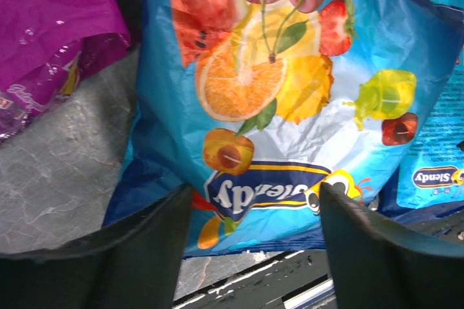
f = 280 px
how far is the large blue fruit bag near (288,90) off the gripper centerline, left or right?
1.8 cm right.
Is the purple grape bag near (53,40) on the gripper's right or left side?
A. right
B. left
B. left
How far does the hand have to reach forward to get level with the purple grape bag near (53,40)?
1.0 cm.
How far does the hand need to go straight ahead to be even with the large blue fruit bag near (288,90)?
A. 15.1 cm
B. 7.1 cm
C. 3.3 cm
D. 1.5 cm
C. 3.3 cm
